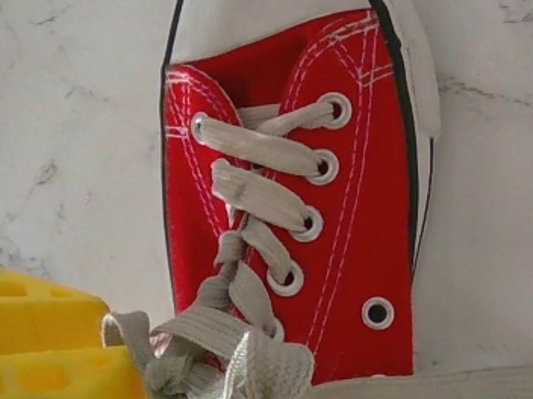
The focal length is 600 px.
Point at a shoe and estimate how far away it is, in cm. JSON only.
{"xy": [302, 95], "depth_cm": 16.1}
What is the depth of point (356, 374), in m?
0.15
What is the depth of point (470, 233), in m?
0.18
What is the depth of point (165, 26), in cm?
23.8
